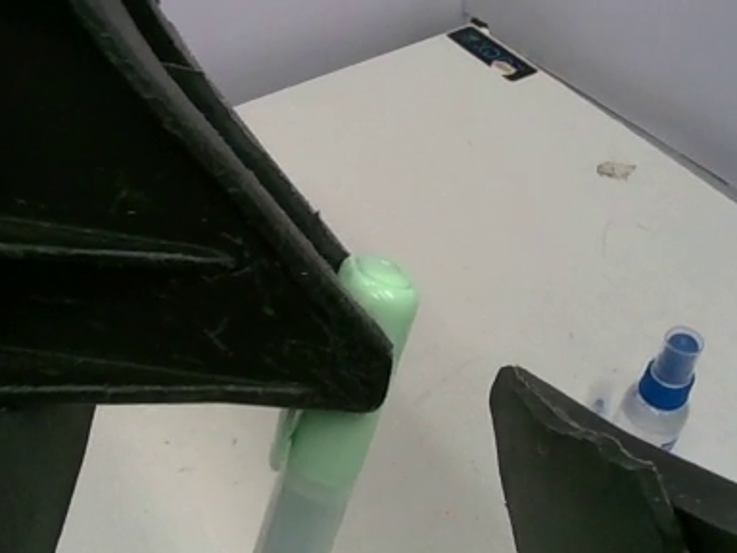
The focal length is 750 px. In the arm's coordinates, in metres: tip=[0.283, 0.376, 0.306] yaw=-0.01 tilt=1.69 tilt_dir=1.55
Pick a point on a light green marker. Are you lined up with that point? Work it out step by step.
Light green marker: pixel (317, 457)
Spot straight below the gripper: (289, 384)
Gap right in the picture ≈ 0.005 m
Gap up in the picture ≈ -0.014 m
Picture right, in the arm's axes = (cos(yaw), sin(yaw)) = (cos(-0.01), sin(-0.01)) = (1.000, -0.010)
Picture up, in the arm's axes = (-sin(yaw), cos(yaw)) = (0.010, 1.000)
Move = gap right × picture right + gap up × picture up = 0.005 × (1.000, -0.010) + (-0.014) × (0.010, 1.000) = (0.005, -0.014) m
Goal = tip + move = (0.283, 0.376) + (0.005, -0.014) = (0.288, 0.362) m
Length of the move = √(0.005² + (-0.014)²) = 0.015 m
Lined up (within 0.02 m)? 0.015 < 0.02, so yes
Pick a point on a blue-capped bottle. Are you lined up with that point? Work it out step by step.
Blue-capped bottle: pixel (655, 406)
Spot straight below the gripper: (289, 384)
Gap right in the picture ≈ 0.158 m
Gap up in the picture ≈ 0.132 m (as if seen from straight overhead; perspective puts the point's pixel below the landing spot)
Picture right, in the arm's axes = (cos(yaw), sin(yaw)) = (cos(-0.01), sin(-0.01)) = (1.000, -0.010)
Picture up, in the arm's axes = (-sin(yaw), cos(yaw)) = (0.010, 1.000)
Move = gap right × picture right + gap up × picture up = 0.158 × (1.000, -0.010) + 0.132 × (0.010, 1.000) = (0.159, 0.130) m
Goal = tip + move = (0.283, 0.376) + (0.159, 0.130) = (0.442, 0.506) m
Length of the move = √(0.159² + 0.130²) = 0.205 m
Lined up (within 0.02 m)? 0.205 ≥ 0.02, so no
